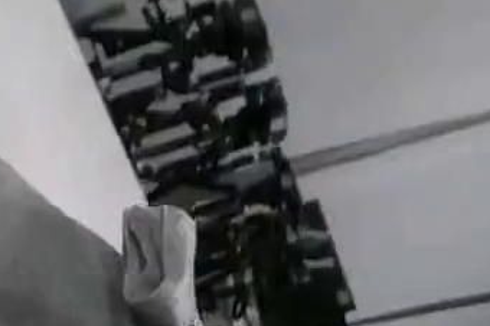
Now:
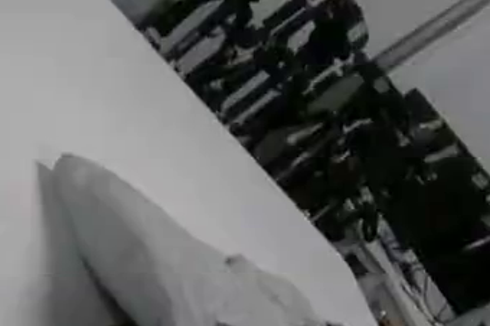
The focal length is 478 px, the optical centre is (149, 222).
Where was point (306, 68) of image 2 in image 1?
[227, 140]
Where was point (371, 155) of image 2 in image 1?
[260, 239]
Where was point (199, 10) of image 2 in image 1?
[147, 46]
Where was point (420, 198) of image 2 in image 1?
[291, 296]
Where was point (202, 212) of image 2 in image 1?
[49, 188]
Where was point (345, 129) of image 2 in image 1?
[245, 208]
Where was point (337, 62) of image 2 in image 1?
[256, 146]
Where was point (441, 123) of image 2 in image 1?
[327, 236]
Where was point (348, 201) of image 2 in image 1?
[230, 275]
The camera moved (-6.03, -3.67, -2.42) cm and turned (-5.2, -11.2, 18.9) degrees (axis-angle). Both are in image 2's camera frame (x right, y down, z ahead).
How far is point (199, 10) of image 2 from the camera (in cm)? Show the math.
Same point in image 1: (147, 46)
Lens distortion: small
With the camera's turn undone = (147, 46) rotated by (5.2, 11.2, -18.9) degrees = (174, -11)
Disparity in x = 174 - 199 = -25 px
Pixels from centre = 174 - 149 = 25 px
Depth = (focal length × move right - pixels from centre × move ahead) / disparity = (478 × (-6.03) - 25 × (-2.42)) / (-25) = (-2882.34 - (-60.5)) / (-25) = -2821.84 / (-25) = 112.9 cm
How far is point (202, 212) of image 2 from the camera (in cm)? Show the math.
Same point in image 1: (49, 188)
Lens distortion: small
With the camera's turn undone = (49, 188) rotated by (5.2, 11.2, -18.9) degrees = (129, 165)
Disparity in x = 129 - 202 = -73 px
Pixels from centre = 129 - 149 = -20 px
Depth = (focal length × move right - pixels from centre × move ahead) / disparity = (478 × (-6.03) - (-20) × (-2.42)) / (-73) = (-2882.34 - 48.4) / (-73) = -2930.74 / (-73) = 40.1 cm
